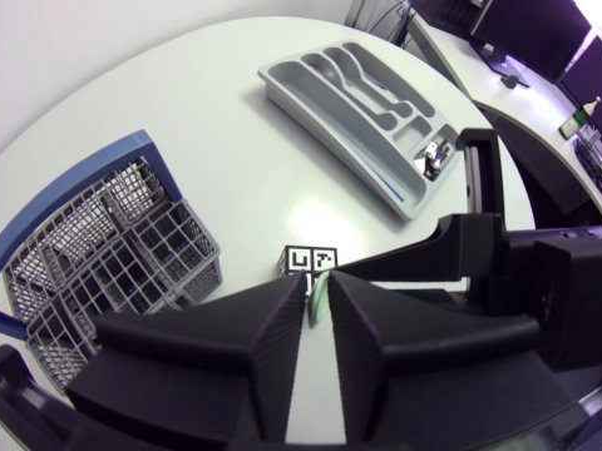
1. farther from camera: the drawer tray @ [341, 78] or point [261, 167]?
The drawer tray @ [341, 78] lies farther out.
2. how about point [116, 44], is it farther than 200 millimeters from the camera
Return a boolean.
True
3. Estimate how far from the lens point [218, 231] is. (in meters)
Roughly 0.366 meters from the viewpoint.
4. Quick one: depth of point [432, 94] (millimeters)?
Maybe 622 millimeters.
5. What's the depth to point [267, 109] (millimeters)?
473 millimeters, roughly.
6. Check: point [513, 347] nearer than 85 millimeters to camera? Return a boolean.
True
